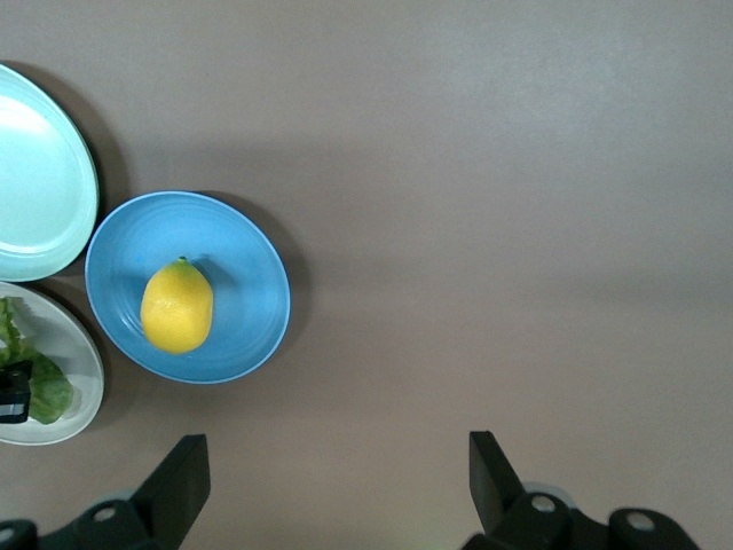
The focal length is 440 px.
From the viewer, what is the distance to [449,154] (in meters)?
0.396

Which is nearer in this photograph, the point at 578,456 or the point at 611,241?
the point at 611,241

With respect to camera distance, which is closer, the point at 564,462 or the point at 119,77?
the point at 119,77

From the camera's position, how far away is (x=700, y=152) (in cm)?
38.7

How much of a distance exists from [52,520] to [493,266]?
63.1 cm

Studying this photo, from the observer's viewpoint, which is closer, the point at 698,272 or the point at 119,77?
the point at 119,77

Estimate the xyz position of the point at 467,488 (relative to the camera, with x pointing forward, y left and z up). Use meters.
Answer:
(0.519, -0.116, -0.250)

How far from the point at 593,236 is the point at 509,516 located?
374 mm

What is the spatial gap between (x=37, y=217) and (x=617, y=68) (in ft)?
1.776

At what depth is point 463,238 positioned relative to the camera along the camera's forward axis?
421 mm

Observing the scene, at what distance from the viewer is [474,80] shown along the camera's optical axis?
376 mm

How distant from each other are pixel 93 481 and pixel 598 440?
1.974 ft

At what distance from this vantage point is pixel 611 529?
0.097 meters

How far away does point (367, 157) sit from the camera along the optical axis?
40.0cm

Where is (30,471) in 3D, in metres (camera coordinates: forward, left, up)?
(0.539, 0.415, -0.239)

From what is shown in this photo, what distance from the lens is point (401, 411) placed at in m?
0.488

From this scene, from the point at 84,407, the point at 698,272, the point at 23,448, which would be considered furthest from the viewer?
the point at 23,448

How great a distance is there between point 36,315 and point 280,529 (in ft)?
1.230

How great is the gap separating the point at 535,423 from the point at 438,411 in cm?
10.8

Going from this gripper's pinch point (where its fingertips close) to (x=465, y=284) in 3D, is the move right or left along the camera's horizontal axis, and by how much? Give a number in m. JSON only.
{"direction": "right", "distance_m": 0.106}

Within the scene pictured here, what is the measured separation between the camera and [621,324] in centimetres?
44.4

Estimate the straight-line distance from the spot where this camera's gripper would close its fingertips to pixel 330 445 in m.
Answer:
0.370

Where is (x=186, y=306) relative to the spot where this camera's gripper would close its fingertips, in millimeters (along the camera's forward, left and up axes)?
(230, 152, 33)

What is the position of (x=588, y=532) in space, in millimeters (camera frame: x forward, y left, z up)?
(100, -50, -58)

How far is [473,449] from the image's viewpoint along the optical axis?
0.141 meters

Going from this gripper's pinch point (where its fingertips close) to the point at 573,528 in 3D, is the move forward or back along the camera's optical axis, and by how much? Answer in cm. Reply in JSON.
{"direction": "back", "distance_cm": 6.6}

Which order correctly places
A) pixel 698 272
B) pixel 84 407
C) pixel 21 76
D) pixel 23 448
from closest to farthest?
pixel 21 76 < pixel 698 272 < pixel 84 407 < pixel 23 448
